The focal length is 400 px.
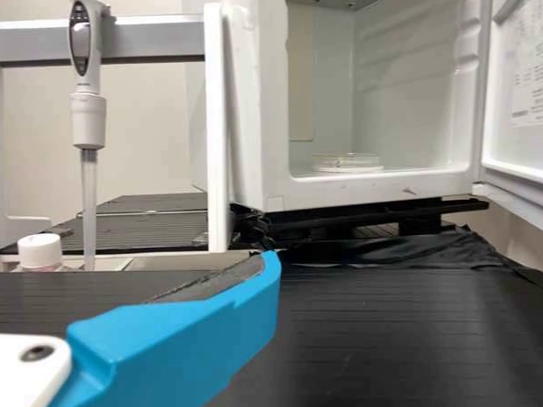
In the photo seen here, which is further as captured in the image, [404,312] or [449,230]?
[449,230]

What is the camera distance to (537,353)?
0.234 m

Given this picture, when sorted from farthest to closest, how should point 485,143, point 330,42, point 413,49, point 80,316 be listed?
point 330,42 > point 413,49 > point 485,143 > point 80,316

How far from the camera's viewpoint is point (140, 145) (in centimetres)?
106.2

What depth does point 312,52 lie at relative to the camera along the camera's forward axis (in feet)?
2.355

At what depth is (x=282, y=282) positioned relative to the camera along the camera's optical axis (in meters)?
0.356

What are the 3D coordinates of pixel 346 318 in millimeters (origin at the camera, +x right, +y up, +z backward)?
(52, -80, -283)

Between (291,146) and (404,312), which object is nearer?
(404,312)

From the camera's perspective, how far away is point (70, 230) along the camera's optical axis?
56.1 cm

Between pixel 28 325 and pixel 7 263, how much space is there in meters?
0.233

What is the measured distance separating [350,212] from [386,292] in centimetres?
14.1

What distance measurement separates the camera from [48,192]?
1.086 metres

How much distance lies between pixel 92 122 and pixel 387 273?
324 mm

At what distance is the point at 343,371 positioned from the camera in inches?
8.71

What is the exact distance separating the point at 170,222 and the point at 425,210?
35.5 cm

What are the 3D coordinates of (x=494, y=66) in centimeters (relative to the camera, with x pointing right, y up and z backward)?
(25.5, 15.7, -46.9)

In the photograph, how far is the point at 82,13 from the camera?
40.6 centimetres

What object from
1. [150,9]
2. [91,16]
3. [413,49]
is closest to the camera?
[91,16]

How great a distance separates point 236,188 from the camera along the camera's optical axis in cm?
44.7

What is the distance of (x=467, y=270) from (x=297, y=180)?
0.597 ft

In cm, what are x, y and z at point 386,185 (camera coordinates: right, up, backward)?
(13.3, 2.1, -47.0)

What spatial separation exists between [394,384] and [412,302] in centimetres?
10.7

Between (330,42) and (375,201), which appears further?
(330,42)
